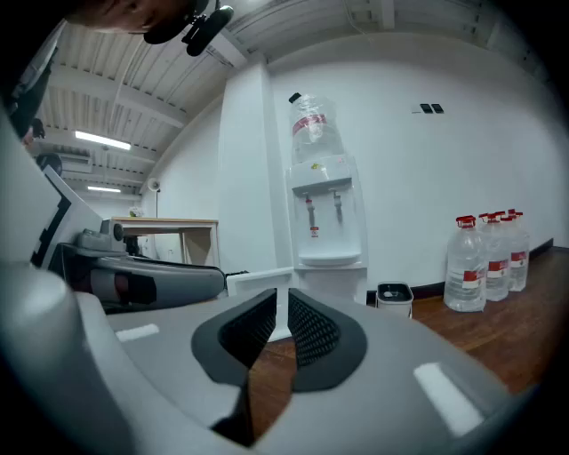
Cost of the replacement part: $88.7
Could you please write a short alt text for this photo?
A wrist-level view past a gripper's grey jaws towards a white water dispenser against a white wall.
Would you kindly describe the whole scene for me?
This is a fisheye view of an indoor room, with a gripper with black ridged pads in the foreground. Beyond it, a white water dispenser holding a large bottle stands against a white wall, and more clear bottles with red caps sit on the brown floor to the right. On the left there are ceiling lights, a piece of wooden furniture and part of a person at the top edge.
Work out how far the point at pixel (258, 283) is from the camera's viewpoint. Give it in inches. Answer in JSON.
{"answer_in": 19.2}
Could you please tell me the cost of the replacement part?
It is $88.7.
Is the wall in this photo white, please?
Yes, it is white.
